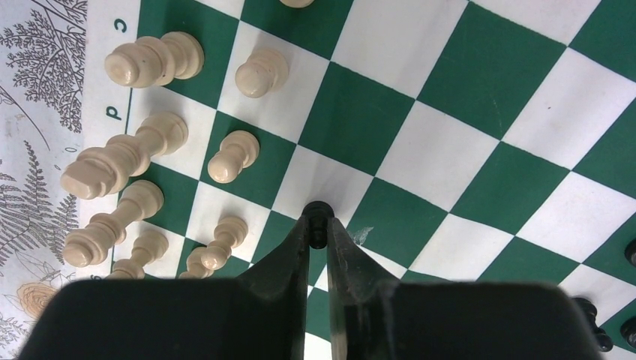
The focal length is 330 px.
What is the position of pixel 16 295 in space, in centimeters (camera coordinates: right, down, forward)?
(-19.8, 7.2, 20.9)

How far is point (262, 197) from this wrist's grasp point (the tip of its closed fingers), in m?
0.030

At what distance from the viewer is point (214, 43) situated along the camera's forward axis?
12.5 centimetres

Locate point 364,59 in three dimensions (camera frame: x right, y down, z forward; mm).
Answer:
(16, -47, 122)

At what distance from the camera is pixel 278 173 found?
148mm

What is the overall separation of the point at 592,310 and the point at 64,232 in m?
0.284

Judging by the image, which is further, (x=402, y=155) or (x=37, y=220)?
(x=37, y=220)

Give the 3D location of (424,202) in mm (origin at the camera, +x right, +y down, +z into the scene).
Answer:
(47, 9, 147)

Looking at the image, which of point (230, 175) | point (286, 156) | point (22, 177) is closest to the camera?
point (230, 175)

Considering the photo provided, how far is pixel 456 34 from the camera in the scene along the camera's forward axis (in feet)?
0.378

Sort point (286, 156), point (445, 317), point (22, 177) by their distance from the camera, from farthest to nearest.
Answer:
point (22, 177), point (286, 156), point (445, 317)

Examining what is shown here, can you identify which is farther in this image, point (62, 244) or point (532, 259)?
point (62, 244)

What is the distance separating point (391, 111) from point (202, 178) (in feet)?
0.300

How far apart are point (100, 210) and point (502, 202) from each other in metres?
0.198

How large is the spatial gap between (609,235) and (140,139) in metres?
0.204

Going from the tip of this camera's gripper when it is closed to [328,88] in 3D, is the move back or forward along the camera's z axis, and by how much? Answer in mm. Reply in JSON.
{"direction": "back", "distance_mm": 21}

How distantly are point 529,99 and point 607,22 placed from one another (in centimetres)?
3.2

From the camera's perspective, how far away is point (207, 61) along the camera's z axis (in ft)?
0.421

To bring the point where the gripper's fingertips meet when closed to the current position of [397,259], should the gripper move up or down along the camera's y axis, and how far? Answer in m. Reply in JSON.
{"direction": "down", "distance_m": 0.020}

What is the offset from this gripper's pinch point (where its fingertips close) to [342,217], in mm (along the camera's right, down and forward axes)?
(11, -2, 6)

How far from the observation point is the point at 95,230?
12.3 cm

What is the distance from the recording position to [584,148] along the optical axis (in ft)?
0.423

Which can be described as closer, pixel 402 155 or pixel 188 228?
pixel 402 155

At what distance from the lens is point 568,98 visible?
0.121 m

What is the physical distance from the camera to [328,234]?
0.442ft

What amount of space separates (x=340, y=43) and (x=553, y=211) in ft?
0.386

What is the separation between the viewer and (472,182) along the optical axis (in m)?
0.140
